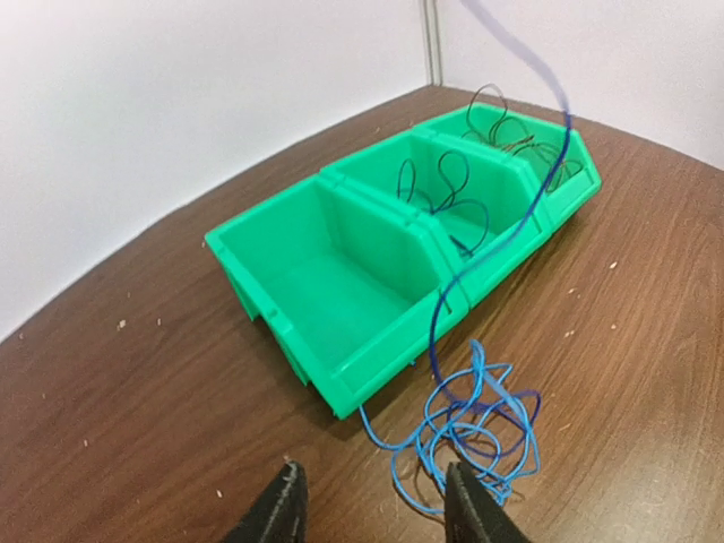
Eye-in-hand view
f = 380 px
Would the tool's pointing direction hit within 0.04 metres of the green plastic end bin at pixel [345, 276]? Write 1 for yes and 0 for no. 0
How far is the green plastic end bin at pixel [345, 276] in front of your fingers, counting only the direction they point? Reply in plain English. Roughly 0.255 metres.
